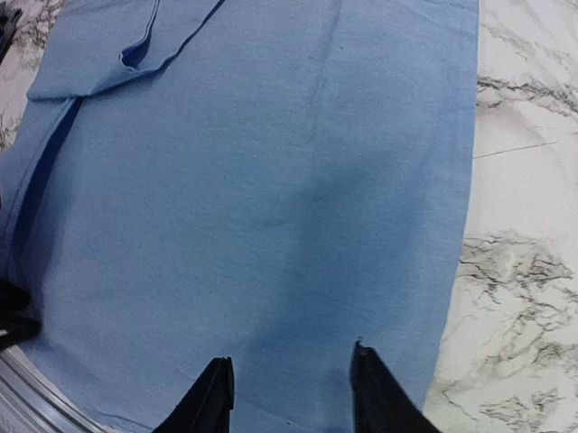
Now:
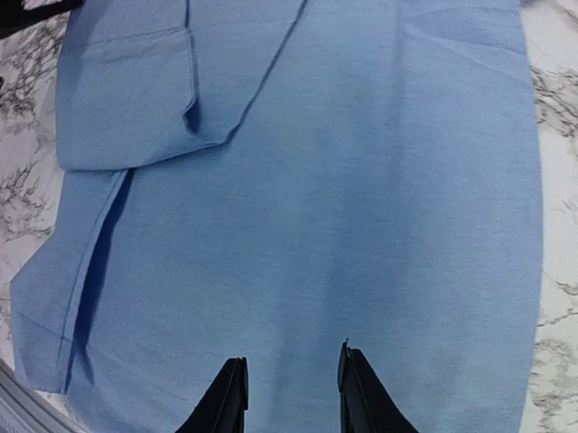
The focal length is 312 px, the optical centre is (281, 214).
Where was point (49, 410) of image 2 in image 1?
[48, 397]
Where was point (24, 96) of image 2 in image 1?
[49, 29]
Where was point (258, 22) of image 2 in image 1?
out of view
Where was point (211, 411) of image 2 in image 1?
on the gripper
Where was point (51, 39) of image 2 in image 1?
out of view
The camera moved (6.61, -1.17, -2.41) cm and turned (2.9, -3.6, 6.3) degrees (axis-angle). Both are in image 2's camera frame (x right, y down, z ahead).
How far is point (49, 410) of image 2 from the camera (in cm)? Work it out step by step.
In image 1: (48, 397)
Lens distortion: too large to triangulate
Estimated depth ~ 21.2 cm
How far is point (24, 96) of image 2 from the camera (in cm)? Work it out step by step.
In image 1: (49, 29)
Lens distortion: too large to triangulate
Estimated depth ~ 27.1 cm
